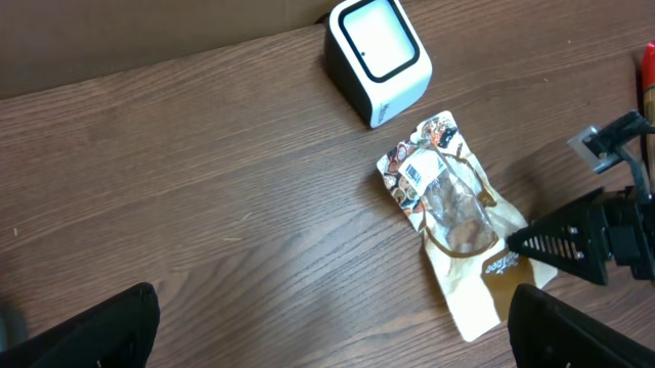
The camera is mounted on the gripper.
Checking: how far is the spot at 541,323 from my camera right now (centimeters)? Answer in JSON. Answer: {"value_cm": 6.9}
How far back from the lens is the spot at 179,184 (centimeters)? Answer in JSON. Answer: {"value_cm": 36.7}
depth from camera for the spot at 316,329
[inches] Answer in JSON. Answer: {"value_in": 13.3}
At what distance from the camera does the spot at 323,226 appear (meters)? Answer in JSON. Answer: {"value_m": 0.370}
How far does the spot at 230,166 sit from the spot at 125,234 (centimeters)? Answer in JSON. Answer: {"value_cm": 13.0}
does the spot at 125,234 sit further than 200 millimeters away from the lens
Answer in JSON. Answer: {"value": true}
